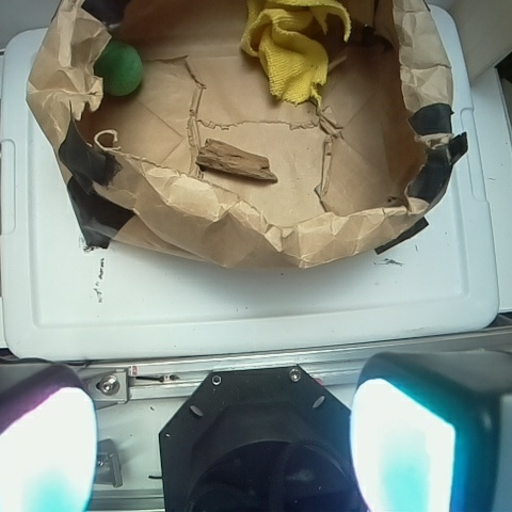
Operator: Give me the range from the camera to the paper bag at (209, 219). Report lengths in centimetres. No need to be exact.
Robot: 18
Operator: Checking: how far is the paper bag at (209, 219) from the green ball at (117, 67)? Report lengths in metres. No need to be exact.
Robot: 0.17
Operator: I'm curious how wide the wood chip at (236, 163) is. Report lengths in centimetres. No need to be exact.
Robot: 2
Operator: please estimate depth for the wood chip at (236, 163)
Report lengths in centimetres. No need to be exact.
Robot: 28
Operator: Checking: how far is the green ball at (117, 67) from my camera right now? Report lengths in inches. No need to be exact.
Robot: 10
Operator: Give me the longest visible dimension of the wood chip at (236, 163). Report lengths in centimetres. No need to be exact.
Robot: 6
